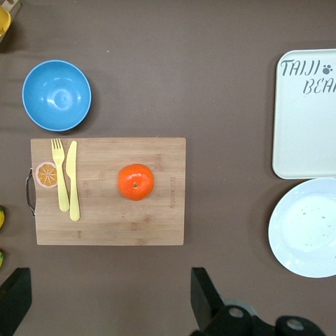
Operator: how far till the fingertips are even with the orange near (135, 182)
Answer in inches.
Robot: 14.2
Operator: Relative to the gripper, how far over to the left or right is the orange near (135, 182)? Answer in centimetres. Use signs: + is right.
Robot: 2.2
